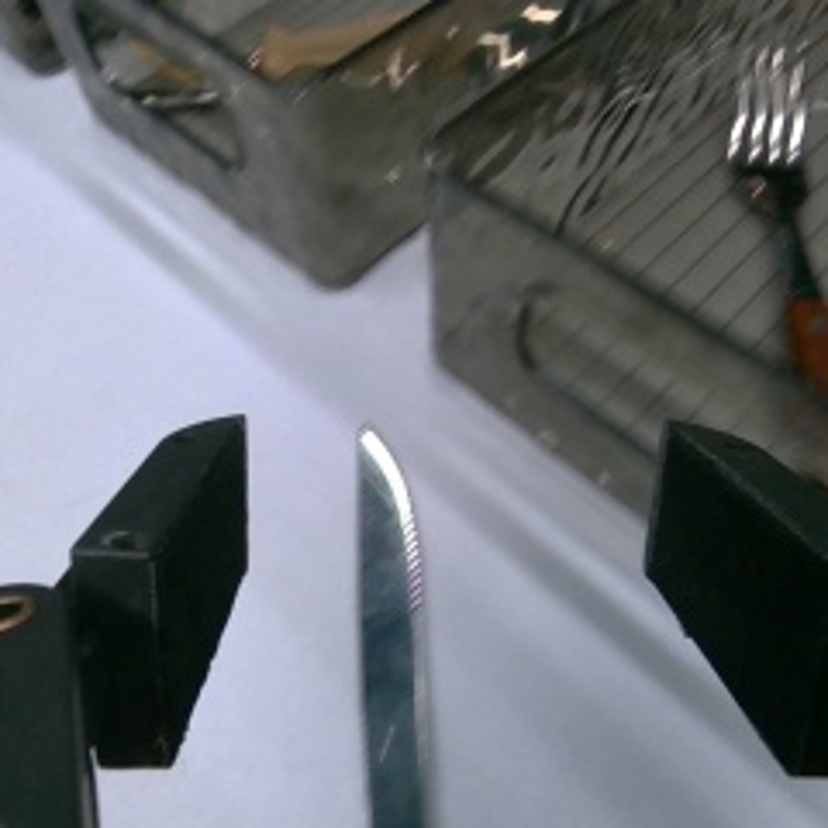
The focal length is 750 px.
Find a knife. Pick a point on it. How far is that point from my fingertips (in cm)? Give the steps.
Where the fingertips would meet: at (434, 458), depth ≈ 11.2 cm
Knife: at (395, 636), depth ≈ 18.2 cm
Forward = object depth - fingertip depth = 18.2 - 11.2 = 7.0 cm
Right of the fingertips ≈ -0.4 cm
Down from the fingertips ≈ 4.7 cm
Straight-line distance = sqrt(forward^2 + right^2 + down^2) = sqrt(7.0^2 + (-0.4)^2 + 4.7^2) = 8.4 cm
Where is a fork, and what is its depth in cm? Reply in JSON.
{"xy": [764, 146], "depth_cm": 25.8}
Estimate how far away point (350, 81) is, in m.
0.19
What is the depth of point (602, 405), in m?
0.17
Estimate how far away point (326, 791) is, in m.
0.17
